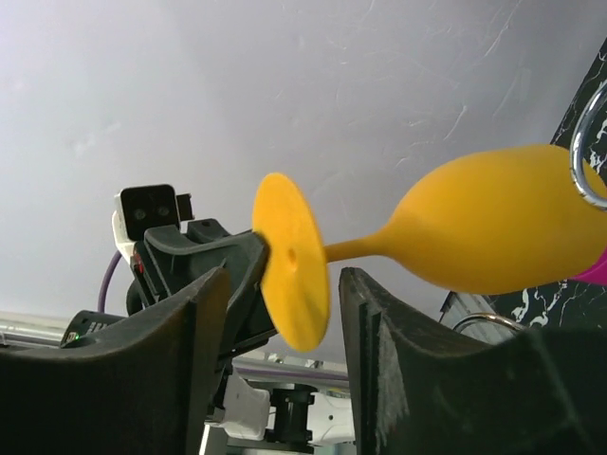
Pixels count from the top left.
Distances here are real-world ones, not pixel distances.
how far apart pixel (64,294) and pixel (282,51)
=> About 23.6 inches
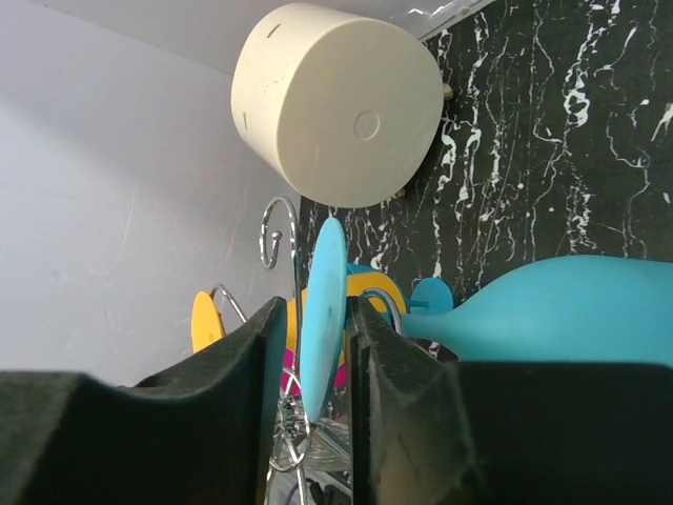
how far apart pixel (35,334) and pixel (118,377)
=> About 5.7 inches
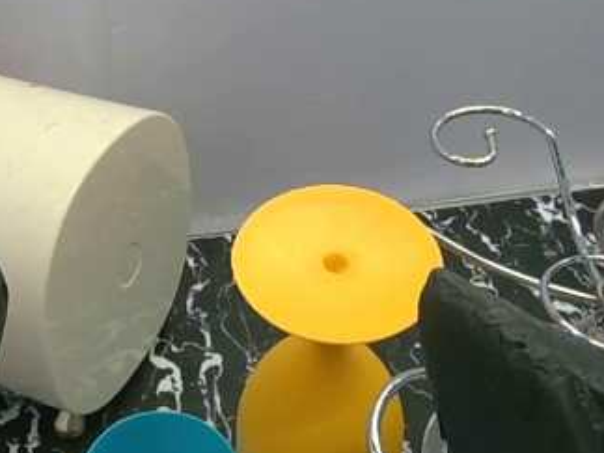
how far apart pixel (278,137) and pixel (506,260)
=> About 10.6 inches
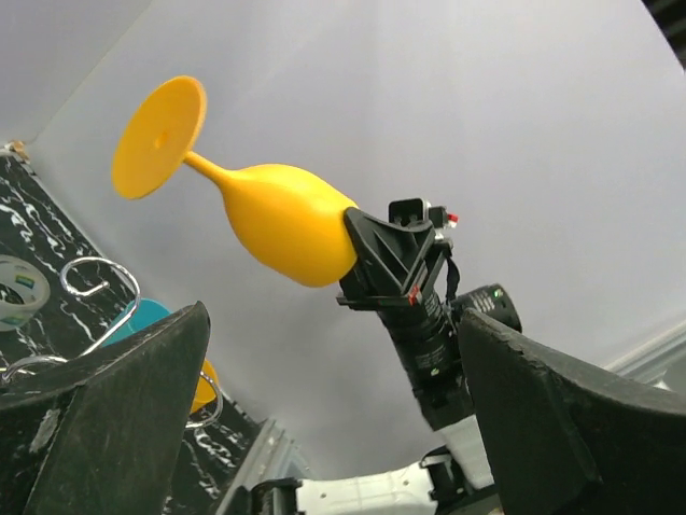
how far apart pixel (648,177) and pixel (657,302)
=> About 8.2 inches
